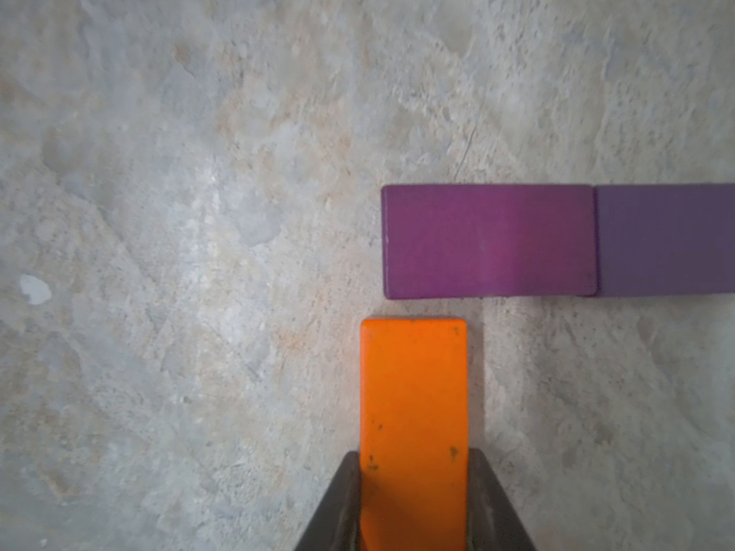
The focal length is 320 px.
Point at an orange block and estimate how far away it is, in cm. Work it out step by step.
Position in the image: (407, 374)
Opposite edges: (361, 435), (467, 435)
Apparent size = 467 − 361 = 106 px
Actual size ≈ 2.8 cm
Depth = focal length × actual size ÷ apparent size = 320 × 2.8 ÷ 106 = 8.5 cm
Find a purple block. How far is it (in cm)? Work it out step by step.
Position in the image: (470, 240)
Opposite edges: (383, 242), (594, 237)
Apparent size = √((594 − 383)² + (242 − 237)²) = 211 px
Actual size ≈ 6.1 cm
Depth = focal length × actual size ÷ apparent size = 320 × 6.1 ÷ 211 = 9.3 cm
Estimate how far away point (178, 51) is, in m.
0.103
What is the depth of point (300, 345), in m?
0.103
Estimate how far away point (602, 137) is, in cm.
10.8
